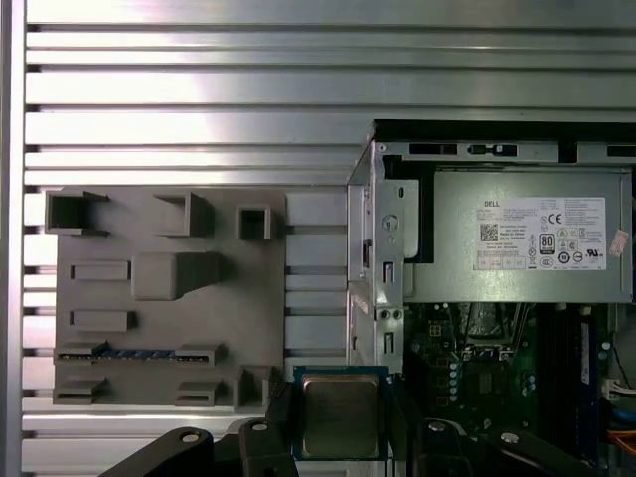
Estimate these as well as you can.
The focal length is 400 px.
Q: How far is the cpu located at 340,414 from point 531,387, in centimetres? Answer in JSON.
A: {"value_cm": 28.6}
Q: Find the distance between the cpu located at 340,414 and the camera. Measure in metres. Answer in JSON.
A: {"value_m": 0.151}
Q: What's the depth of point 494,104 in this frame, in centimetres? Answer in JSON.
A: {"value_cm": 38.8}
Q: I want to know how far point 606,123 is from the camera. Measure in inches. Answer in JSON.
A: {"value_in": 8.4}
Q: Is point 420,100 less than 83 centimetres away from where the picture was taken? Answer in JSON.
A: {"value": true}
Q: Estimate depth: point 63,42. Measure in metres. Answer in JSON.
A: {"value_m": 0.387}
